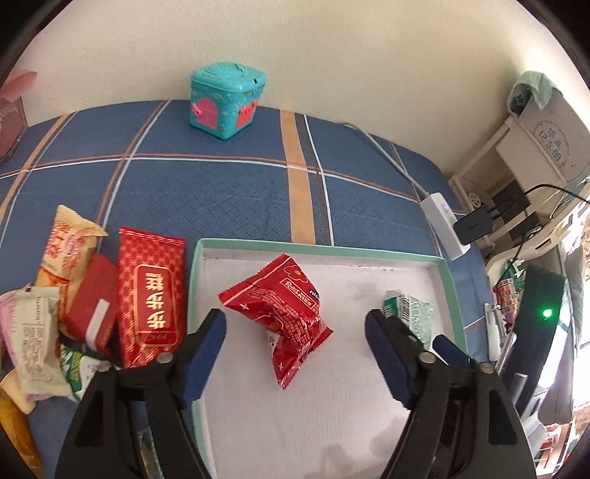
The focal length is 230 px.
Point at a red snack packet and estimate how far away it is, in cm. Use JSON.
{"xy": [279, 296], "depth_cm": 14.6}
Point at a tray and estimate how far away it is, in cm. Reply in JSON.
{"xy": [336, 423], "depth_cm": 15.6}
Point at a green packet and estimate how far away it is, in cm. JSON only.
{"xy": [410, 310], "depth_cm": 20.1}
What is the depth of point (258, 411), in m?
0.144
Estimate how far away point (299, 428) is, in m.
0.146
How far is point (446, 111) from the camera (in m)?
0.336
